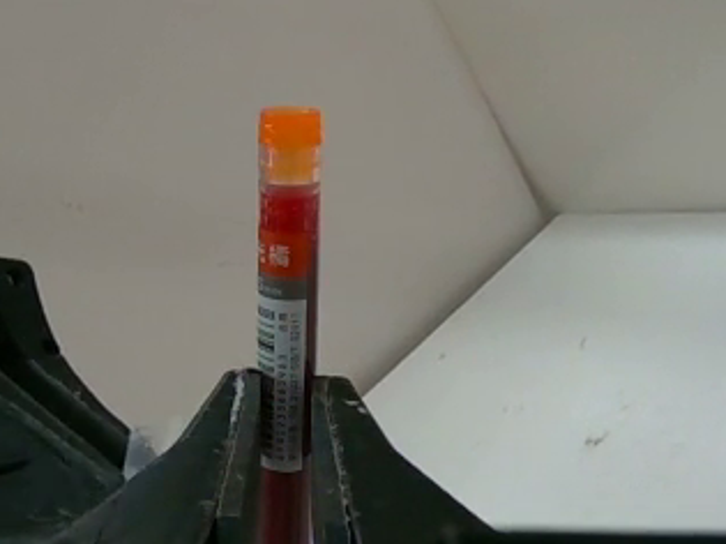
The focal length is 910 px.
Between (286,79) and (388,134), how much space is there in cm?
12.7

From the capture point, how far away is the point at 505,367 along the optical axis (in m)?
0.816

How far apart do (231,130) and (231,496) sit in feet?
2.520

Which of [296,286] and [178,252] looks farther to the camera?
[178,252]

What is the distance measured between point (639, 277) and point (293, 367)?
28.77 inches

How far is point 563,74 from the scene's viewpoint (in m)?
0.883

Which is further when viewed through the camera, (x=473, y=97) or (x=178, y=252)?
(x=473, y=97)

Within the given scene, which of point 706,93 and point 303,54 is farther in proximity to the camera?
point 303,54

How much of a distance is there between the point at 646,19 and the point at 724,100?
0.092 m

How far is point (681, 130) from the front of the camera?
0.823m

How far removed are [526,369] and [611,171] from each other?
24.9 centimetres

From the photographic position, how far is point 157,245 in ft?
2.657

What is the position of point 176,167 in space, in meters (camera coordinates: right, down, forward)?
(-0.170, -0.095, 0.814)

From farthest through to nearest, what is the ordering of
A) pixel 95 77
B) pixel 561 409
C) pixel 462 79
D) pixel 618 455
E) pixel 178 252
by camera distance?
pixel 462 79, pixel 178 252, pixel 95 77, pixel 561 409, pixel 618 455

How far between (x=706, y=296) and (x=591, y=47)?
0.246m

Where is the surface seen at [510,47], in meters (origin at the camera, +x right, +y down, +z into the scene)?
(0.144, -0.221, 0.908)

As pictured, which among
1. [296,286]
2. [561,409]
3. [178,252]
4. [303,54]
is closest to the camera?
[296,286]

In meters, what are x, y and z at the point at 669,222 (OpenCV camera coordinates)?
(0.289, -0.047, 0.888)

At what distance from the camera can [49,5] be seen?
0.740 meters

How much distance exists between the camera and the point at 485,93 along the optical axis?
0.990 meters

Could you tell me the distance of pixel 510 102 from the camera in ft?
3.166

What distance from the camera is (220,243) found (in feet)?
2.766

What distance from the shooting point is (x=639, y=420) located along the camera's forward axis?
65.8 centimetres
